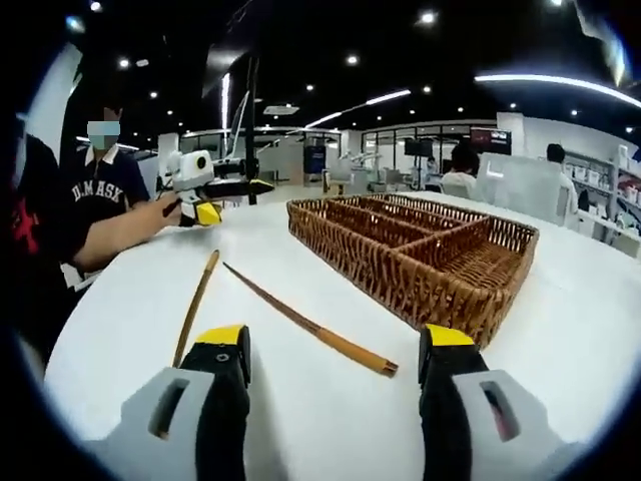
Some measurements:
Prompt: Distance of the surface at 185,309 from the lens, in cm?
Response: Around 15.5 cm

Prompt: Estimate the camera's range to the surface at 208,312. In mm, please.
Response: Around 158 mm

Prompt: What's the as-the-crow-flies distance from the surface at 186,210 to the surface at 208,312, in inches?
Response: Around 7.8 in

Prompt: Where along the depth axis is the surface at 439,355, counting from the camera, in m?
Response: Around 0.075 m

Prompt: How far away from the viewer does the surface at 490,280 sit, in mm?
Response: Around 178 mm

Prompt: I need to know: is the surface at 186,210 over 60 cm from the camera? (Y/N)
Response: N

